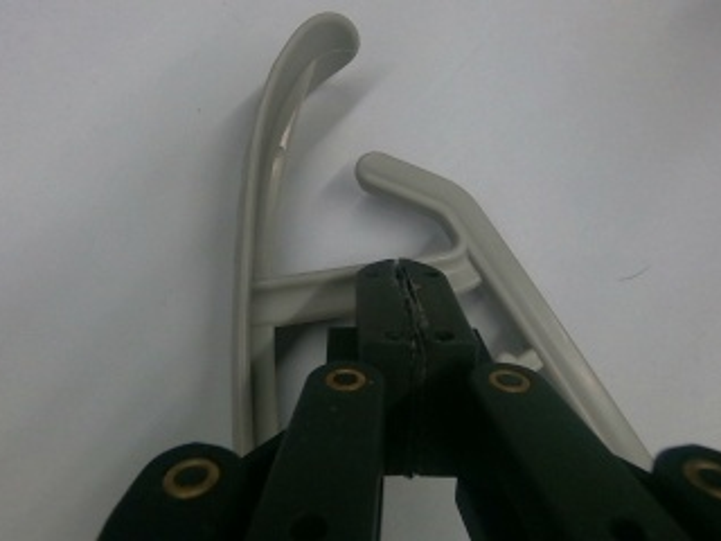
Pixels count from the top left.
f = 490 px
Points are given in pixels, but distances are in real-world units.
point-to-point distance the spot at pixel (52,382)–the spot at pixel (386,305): 3.3 in.
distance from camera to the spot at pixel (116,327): 4.6 in.
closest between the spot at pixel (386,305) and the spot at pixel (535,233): The spot at pixel (386,305).
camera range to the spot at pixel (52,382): 4.4 in.
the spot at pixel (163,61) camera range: 5.6 in.
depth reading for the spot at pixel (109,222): 5.0 in.
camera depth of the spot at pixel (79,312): 4.6 in.
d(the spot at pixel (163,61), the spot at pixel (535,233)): 4.6 in.
